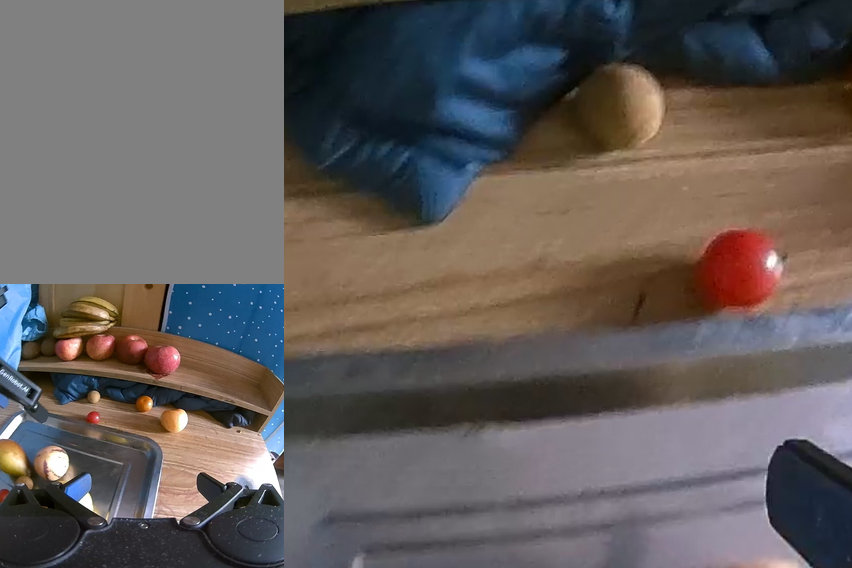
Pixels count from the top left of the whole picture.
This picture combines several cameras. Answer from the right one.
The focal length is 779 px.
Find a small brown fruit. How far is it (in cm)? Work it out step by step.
Position in the image: (621, 104)
Opposite edges: (585, 142), (651, 75)
Apparent size = √((651 - 585)² + (142 - 75)²) = 94 px
Actual size ≈ 3.0 cm
Depth = focal length · actual size / apparent size = 779 · 3.0 / 94 = 24.9 cm
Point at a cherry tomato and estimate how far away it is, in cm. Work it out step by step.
Position in the image: (738, 269)
Opposite edges: (692, 270), (783, 270)
Apparent size = 783 - 692 = 91 px
Actual size ≈ 2.7 cm
Depth = focal length · actual size / apparent size = 779 · 2.7 / 91 = 23.1 cm
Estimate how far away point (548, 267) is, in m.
0.236
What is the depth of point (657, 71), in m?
0.267
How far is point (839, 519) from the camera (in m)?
0.094
